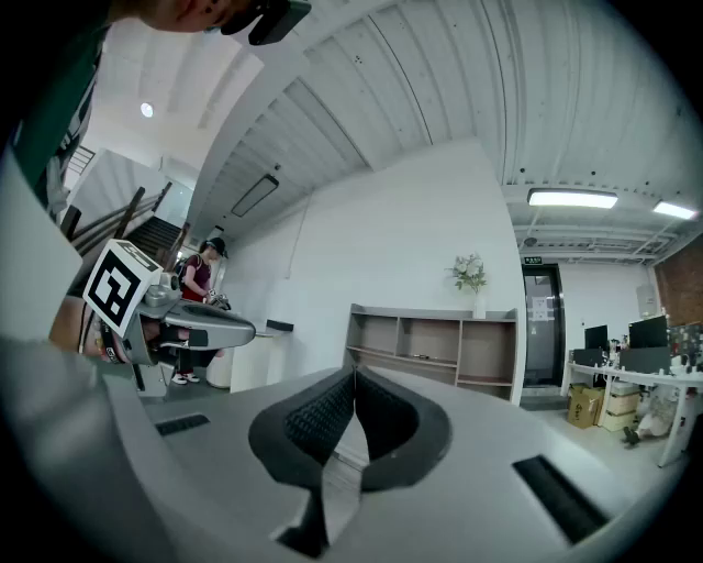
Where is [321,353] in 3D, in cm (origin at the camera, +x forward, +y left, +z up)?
(136.8, 28.8, -61.5)

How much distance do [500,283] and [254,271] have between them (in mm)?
3158

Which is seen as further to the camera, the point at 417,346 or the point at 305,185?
the point at 305,185

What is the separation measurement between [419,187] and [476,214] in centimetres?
57.9

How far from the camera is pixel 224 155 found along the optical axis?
5.617ft

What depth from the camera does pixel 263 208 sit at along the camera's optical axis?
2.77 meters

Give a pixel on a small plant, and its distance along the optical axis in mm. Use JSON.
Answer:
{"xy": [471, 272], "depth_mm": 800}

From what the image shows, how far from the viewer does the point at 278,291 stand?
1984 millimetres

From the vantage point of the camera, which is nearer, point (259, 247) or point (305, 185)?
point (305, 185)

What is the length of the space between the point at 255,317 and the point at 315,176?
219.8 cm

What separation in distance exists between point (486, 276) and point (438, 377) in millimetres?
674

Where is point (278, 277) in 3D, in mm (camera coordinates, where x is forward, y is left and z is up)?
(2083, 1004, 69)

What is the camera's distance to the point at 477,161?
1.09m

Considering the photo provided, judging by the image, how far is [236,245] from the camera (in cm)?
376.3

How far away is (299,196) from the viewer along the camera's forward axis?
2490 millimetres

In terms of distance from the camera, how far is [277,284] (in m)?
2.05

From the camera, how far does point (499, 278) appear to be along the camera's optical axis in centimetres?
81.8

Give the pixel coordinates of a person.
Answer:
[199, 276]

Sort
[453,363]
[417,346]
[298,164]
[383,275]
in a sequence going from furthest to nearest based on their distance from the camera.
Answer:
[298,164]
[383,275]
[417,346]
[453,363]
